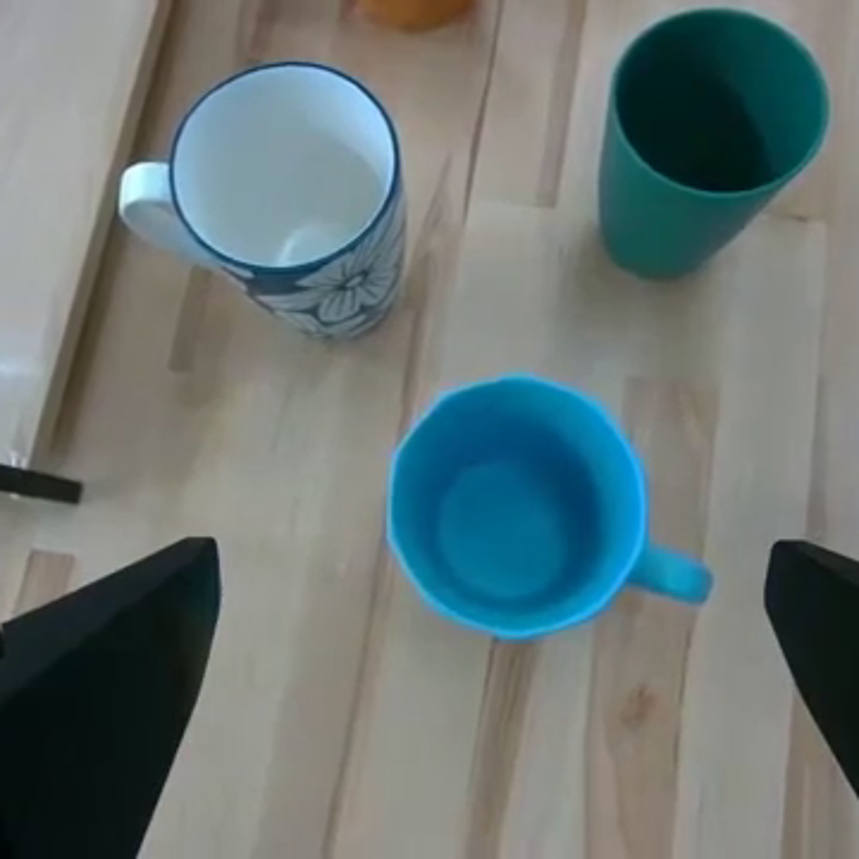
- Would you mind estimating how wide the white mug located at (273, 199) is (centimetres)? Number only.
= 9.3
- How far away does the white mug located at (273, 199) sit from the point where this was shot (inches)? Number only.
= 12.1
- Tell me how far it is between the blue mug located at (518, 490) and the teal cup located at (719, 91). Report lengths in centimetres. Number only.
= 18.7
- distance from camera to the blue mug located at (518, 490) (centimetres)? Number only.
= 34.9
